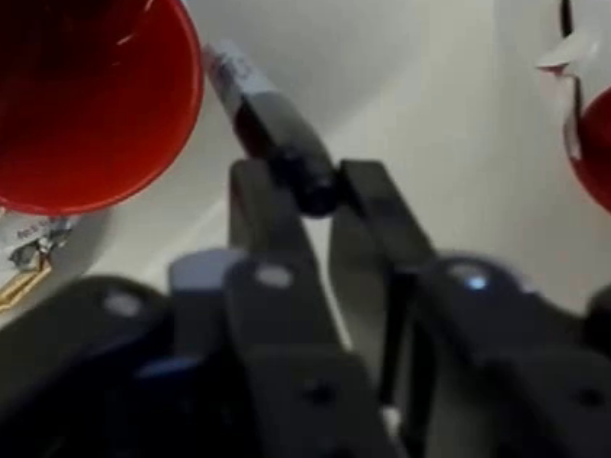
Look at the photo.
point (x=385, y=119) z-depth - 43.3 cm
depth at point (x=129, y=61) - 37.0 cm
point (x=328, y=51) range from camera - 41.6 cm
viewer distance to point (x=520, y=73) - 42.8 cm
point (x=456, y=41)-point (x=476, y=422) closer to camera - point (x=476, y=422)
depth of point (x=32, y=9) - 37.2 cm
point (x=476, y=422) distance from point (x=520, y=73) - 33.0 cm
